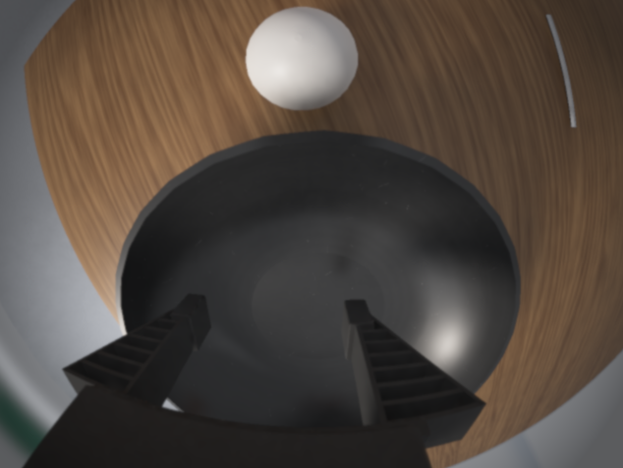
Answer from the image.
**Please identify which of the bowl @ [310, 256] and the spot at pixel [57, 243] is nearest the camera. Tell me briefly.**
The bowl @ [310, 256], it seems.

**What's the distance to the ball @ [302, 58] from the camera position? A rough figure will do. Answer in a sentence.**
It's about 7 centimeters away.

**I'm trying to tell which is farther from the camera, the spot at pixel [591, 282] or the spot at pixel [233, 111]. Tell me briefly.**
Probably the spot at pixel [591, 282].

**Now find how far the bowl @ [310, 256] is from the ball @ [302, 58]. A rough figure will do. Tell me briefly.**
Around 9 centimeters, point to point.

